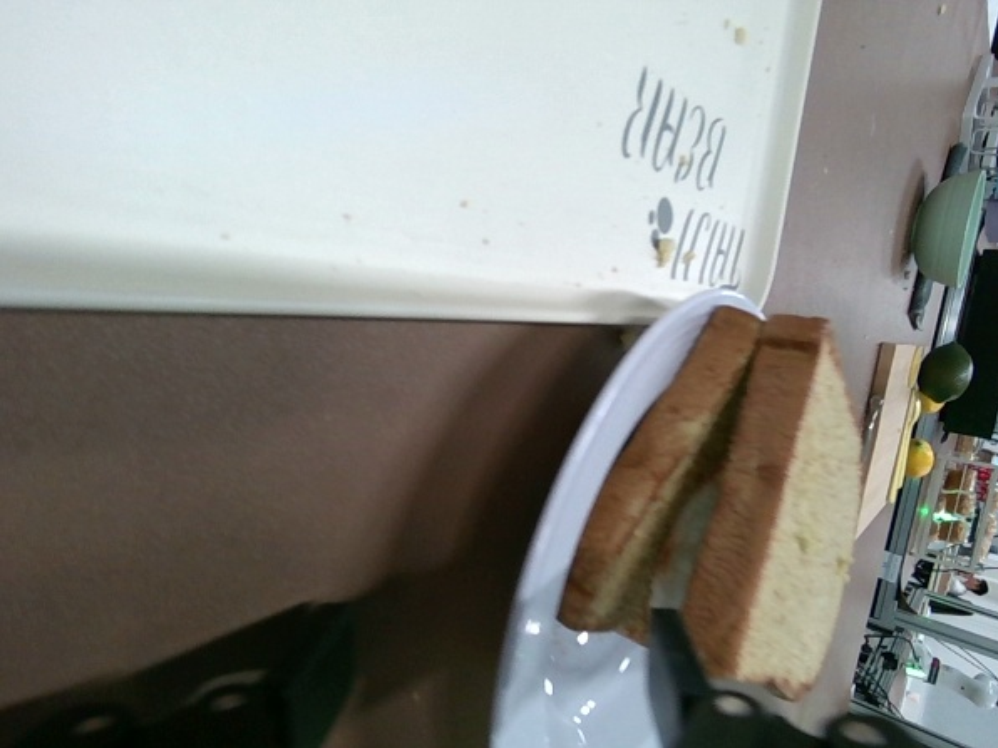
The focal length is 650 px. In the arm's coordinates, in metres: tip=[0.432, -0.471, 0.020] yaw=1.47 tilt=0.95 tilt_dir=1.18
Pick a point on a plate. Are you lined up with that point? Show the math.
Plate: at (575, 737)
Spot straight below the gripper: (500, 654)
Offset right in the picture: about 0.048 m
Offset up in the picture: about -0.073 m
Picture right, in the arm's axes = (cos(yaw), sin(yaw)) = (cos(1.47), sin(1.47)) = (0.101, 0.995)
Picture up, in the arm's axes = (-sin(yaw), cos(yaw)) = (-0.995, 0.101)
Move = offset right * picture right + offset up * picture up = 0.048 * (0.101, 0.995) + (-0.073) * (-0.995, 0.101) = (0.077, 0.040) m
New position = tip + move = (0.432, -0.471) + (0.077, 0.040) = (0.509, -0.431) m
Distance to move = sqrt(0.077^2 + 0.040^2) = 0.087 m
Lined up (within 0.02 m)? 0.087 >= 0.02, so no
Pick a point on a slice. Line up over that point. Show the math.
Slice: at (675, 447)
Spot straight below the gripper: (500, 654)
Offset right in the picture: about 0.073 m
Offset up in the picture: about 0.034 m
Picture right, in the arm's axes = (cos(yaw), sin(yaw)) = (cos(1.47), sin(1.47)) = (0.101, 0.995)
Picture up, in the arm's axes = (-sin(yaw), cos(yaw)) = (-0.995, 0.101)
Move = offset right * picture right + offset up * picture up = 0.073 * (0.101, 0.995) + 0.034 * (-0.995, 0.101) = (-0.026, 0.076) m
New position = tip + move = (0.432, -0.471) + (-0.026, 0.076) = (0.406, -0.395) m
Distance to move = sqrt((-0.026)^2 + 0.076^2) = 0.080 m
Lined up to begin with (within 0.02 m)? 0.080 >= 0.02, so no
